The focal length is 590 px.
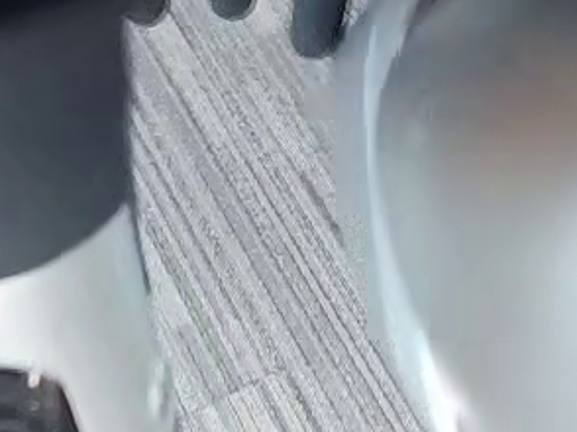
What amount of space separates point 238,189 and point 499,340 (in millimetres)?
561

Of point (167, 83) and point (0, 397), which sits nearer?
point (0, 397)

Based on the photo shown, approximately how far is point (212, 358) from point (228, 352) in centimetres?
2.2

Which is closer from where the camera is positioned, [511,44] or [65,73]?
[65,73]

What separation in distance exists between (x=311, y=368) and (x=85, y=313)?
620 millimetres

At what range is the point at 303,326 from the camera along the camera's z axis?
649mm

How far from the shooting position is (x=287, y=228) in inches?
25.11

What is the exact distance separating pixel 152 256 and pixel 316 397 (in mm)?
233

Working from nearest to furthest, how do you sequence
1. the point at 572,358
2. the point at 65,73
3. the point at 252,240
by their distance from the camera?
the point at 65,73 → the point at 572,358 → the point at 252,240

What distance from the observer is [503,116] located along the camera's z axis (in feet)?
0.291

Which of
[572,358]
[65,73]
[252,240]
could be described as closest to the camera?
[65,73]

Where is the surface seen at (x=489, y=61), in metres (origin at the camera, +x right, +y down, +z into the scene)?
(0.028, -0.022, 0.091)

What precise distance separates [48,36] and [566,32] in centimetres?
6.7

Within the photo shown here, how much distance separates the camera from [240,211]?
65.2 cm

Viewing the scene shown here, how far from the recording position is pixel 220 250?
0.667 meters

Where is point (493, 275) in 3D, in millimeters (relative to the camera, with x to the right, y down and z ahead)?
(28, 8, 94)

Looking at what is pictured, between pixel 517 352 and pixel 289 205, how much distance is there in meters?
0.540

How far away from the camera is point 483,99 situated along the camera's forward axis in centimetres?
9.2

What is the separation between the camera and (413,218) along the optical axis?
4.27 inches

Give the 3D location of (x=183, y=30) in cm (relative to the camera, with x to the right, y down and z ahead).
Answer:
(-11.5, -20.7, 64.1)

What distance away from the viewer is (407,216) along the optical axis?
4.32 inches

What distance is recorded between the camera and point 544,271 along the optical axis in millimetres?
86

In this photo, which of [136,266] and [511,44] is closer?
[136,266]
